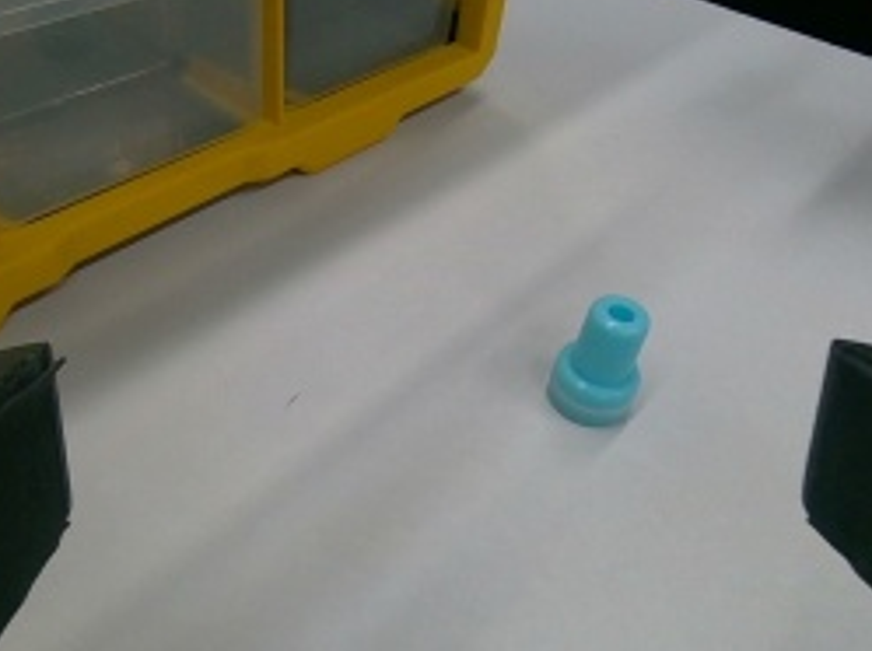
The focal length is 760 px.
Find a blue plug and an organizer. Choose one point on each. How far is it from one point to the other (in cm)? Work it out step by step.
Blue plug: at (600, 362), depth ≈ 22.2 cm
Organizer: at (50, 166), depth ≈ 24.3 cm
Offset across the image ≈ 18.0 cm
Depth offset = 24.3 − 22.2 = 2.1 cm
Distance = √(offset across the image² + depth offset²) = √(18.0² + 2.1²) = 18.1 cm
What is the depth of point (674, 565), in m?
0.203
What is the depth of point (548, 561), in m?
0.202
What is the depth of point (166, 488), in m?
0.209
